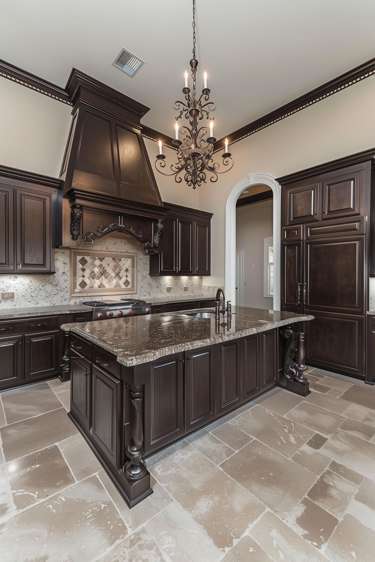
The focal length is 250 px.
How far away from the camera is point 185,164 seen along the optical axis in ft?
9.08

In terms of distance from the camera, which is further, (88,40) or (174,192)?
(174,192)

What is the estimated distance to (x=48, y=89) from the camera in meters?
3.74

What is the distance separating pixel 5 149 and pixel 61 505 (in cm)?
406

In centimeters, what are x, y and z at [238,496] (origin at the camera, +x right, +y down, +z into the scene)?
(32, 135, 159)

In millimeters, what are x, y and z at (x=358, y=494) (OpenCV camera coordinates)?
(1095, 1363, 1618)

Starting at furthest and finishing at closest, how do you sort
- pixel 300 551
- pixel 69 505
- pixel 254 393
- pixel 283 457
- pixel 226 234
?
pixel 226 234 → pixel 254 393 → pixel 283 457 → pixel 69 505 → pixel 300 551

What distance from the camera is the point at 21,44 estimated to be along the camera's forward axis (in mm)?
3096

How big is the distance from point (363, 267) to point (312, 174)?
153cm

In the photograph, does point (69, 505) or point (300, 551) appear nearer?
point (300, 551)

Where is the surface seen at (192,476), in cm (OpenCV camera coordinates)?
(3, 135, 174)

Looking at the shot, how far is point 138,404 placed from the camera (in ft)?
5.08

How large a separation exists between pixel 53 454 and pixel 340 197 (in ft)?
14.0

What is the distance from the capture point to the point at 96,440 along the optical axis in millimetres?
1963

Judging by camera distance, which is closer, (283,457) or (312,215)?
(283,457)

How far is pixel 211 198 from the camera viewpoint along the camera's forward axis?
229 inches

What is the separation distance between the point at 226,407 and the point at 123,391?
1106mm

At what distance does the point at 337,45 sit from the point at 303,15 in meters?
0.68

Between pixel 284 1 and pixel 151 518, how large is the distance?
15.1 feet

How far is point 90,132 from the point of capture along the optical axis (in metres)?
3.73

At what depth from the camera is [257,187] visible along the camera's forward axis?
659 centimetres

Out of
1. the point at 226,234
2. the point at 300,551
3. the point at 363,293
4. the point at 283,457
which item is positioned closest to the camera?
the point at 300,551

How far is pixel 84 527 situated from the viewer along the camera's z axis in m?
1.38
